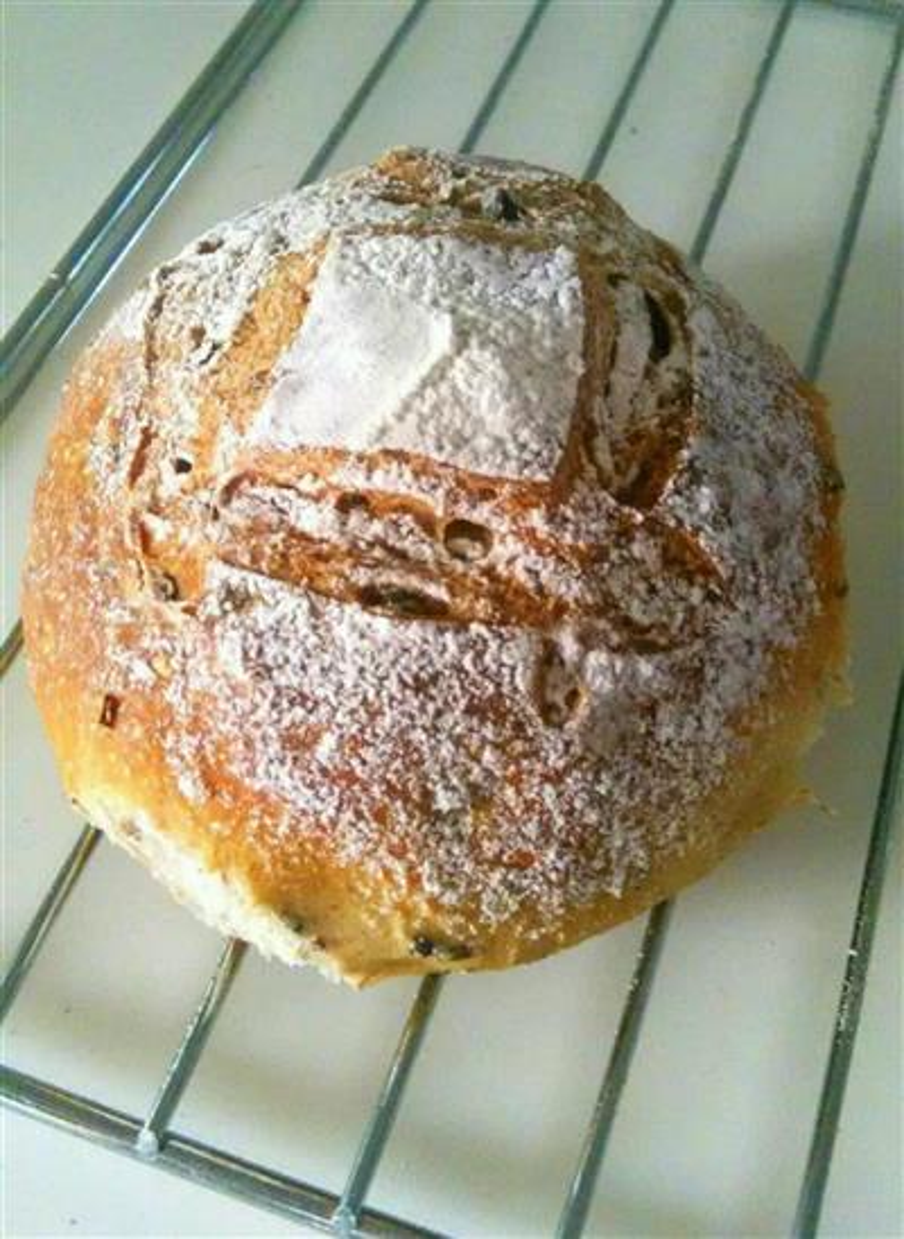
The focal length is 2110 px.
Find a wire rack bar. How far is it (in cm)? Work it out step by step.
Location: (387, 1106)
Edge pixels: (340, 1233), (435, 973)
Span in the image = sqrt((435 - 340)**2 + (1233 - 973)**2) = 277 px
Real span ~ 6.2 cm
Depth = focal length * real span / span in the image = 2110 * 6.2 / 277 = 47.2 cm
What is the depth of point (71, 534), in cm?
47.8
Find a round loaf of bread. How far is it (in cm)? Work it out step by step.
Location: (432, 570)
Edge pixels: (66, 774), (792, 374)
Span in the image = sqrt((792 - 66)**2 + (774 - 374)**2) = 829 px
Real span ~ 17.8 cm
Depth = focal length * real span / span in the image = 2110 * 17.8 / 829 = 45.3 cm
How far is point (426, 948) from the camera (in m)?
0.45
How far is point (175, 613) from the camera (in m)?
0.45
